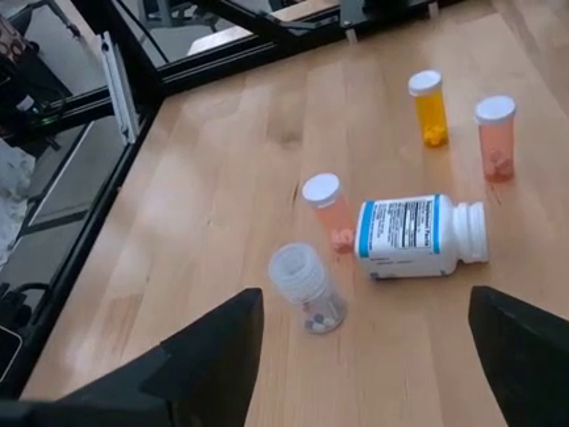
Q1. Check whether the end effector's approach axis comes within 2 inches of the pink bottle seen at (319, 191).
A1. yes

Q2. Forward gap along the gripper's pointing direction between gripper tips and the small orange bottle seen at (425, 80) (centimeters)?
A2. The small orange bottle seen at (425, 80) is 26.2 centimeters ahead.

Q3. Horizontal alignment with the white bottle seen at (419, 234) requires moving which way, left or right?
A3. Right, I think.

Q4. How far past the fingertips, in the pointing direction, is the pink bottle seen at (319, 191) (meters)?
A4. Roughly 0.186 meters ahead of the tips.

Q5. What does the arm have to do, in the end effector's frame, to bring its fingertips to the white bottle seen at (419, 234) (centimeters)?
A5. The TCP reaches the white bottle seen at (419, 234) after a tool-frame translation of 4.3 centimeters to the right, 3.7 centimeters down and 15.6 centimeters forward.

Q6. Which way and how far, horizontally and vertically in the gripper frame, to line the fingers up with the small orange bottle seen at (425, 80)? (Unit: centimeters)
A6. To line the gripper up with the small orange bottle seen at (425, 80) in its own frame, it should move 6.1 centimeters to the right and 5.3 centimeters up.

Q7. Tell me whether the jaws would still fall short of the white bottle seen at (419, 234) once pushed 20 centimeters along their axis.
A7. no

